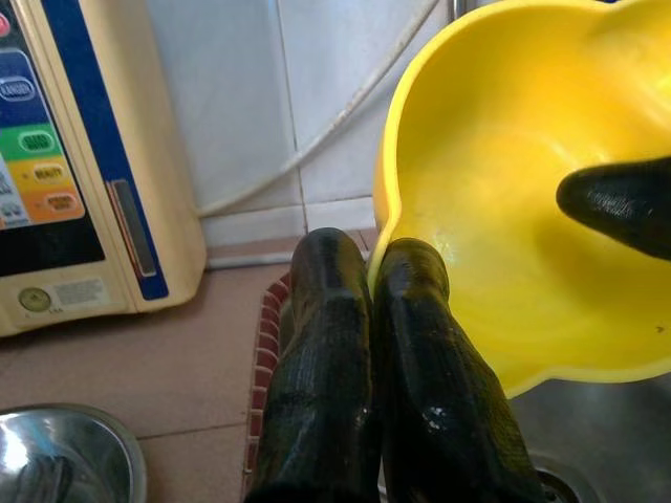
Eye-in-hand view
How much farther the spot at pixel (478,254) is than the spot at pixel (347,309) from the camera: 86 millimeters.
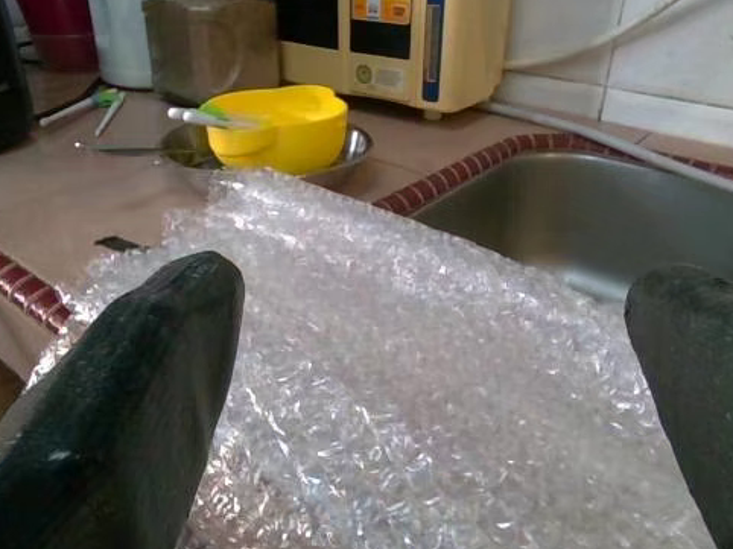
How much farther the spot at pixel (721,26) is than the spot at pixel (663,368) from the camera: 461 millimeters.
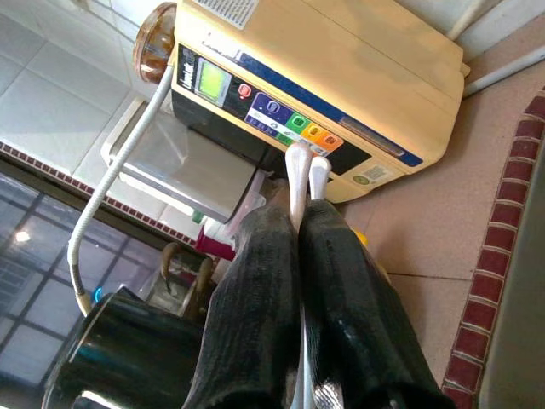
How much farther the spot at pixel (41,266) is than the spot at pixel (536,351) from the camera: 742 millimeters.
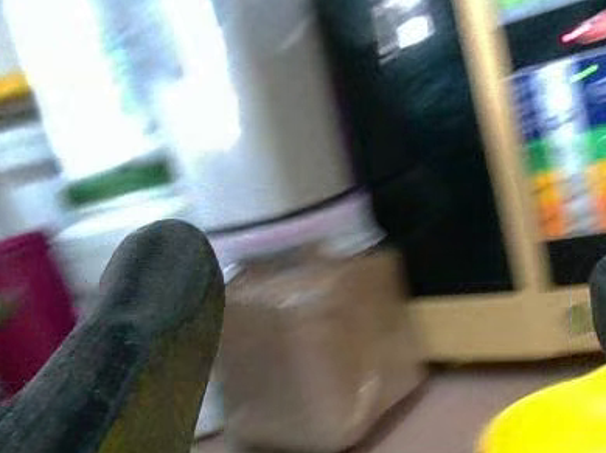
How much farther the spot at pixel (153,120) is than the spot at pixel (508,121) from the camera: 81 millimeters.
